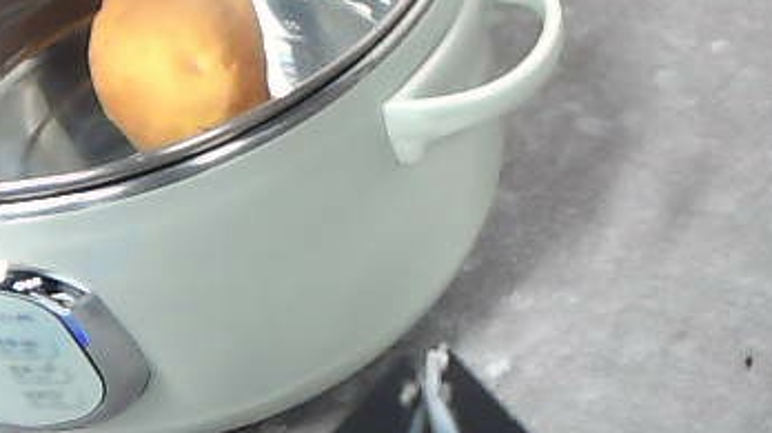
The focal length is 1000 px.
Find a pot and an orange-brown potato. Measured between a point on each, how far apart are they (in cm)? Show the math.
Pot: pixel (43, 276), depth ≈ 26.5 cm
Orange-brown potato: pixel (176, 38), depth ≈ 34.5 cm
Offset across the image ≈ 7.6 cm
Depth offset = 34.5 - 26.5 = 8.0 cm
Distance = √(offset across the image² + depth offset²) = √(7.6² + 8.0²) = 11.0 cm
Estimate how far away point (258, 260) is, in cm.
28.2
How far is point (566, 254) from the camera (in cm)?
38.9
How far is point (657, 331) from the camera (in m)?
0.36
